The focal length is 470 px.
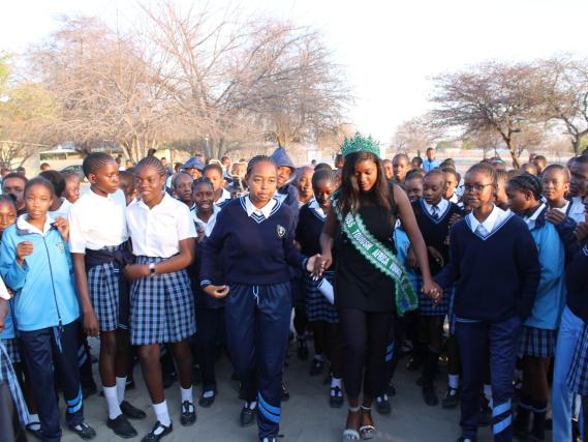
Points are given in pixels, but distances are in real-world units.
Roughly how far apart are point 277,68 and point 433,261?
16198 millimetres

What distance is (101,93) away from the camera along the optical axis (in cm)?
1586

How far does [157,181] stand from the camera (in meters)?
3.25

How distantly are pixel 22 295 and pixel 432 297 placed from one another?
2.64m

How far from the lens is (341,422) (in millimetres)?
3468

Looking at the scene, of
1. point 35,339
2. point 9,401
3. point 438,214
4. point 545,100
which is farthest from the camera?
point 545,100

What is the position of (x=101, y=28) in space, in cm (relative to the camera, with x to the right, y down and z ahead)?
(-665, -665, 1619)

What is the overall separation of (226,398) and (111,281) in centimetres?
143

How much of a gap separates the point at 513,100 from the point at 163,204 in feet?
65.6

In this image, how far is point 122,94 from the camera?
51.1 ft

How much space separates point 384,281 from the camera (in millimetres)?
3072

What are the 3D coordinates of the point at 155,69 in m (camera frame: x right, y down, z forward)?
(-4.76, -5.19, 16.07)

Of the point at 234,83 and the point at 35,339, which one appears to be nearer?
the point at 35,339

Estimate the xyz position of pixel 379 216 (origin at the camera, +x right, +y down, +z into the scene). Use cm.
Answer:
(57, -3, 311)

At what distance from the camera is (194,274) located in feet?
12.9

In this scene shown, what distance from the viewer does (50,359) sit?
10.2 feet

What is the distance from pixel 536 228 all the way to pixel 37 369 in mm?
3392

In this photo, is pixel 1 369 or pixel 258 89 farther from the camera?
pixel 258 89

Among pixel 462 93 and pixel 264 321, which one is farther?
pixel 462 93

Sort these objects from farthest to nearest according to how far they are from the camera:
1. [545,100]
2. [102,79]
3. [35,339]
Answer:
[545,100], [102,79], [35,339]

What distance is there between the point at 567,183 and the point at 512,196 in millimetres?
691

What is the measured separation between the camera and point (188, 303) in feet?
11.0

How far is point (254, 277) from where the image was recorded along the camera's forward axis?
306 cm
